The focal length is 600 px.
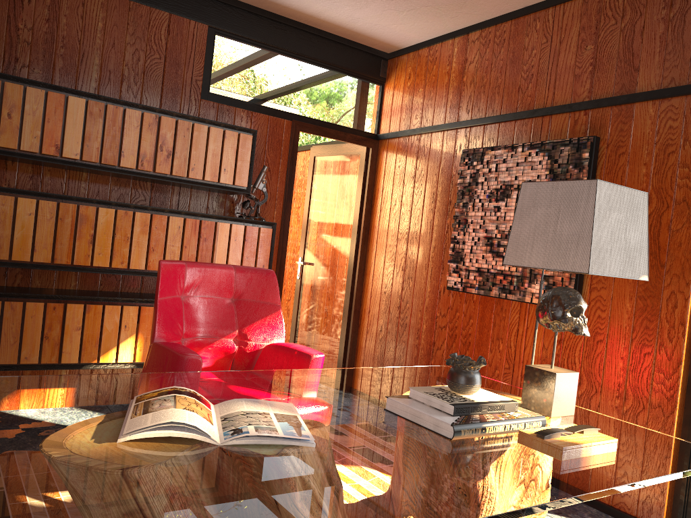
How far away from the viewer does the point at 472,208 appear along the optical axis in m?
3.57

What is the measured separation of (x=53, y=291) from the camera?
322 centimetres

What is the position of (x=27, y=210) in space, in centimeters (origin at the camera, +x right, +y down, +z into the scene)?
(-157, -24, 295)

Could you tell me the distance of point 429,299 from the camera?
3.90m

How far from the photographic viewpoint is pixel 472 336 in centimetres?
357

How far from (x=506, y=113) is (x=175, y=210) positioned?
199 cm

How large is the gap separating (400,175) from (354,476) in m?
3.25

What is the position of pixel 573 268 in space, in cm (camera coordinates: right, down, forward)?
(66, 3, 174)

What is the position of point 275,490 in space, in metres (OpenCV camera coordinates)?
(-0.13, 0.42, 1.09)

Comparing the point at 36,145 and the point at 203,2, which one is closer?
the point at 36,145

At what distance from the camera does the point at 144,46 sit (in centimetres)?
351

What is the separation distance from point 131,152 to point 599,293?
8.25ft

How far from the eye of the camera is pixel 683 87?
2.64 meters

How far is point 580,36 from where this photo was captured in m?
3.12

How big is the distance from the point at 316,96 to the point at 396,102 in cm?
60

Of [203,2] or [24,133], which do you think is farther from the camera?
[203,2]

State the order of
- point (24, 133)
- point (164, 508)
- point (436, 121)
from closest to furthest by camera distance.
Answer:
point (164, 508), point (24, 133), point (436, 121)

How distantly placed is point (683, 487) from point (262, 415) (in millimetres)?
2088

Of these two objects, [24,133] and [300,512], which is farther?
[24,133]

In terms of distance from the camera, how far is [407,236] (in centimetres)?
413

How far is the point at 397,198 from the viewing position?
168 inches

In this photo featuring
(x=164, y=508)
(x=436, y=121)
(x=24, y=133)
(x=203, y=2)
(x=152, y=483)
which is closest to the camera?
(x=164, y=508)

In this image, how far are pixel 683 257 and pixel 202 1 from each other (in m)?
3.03
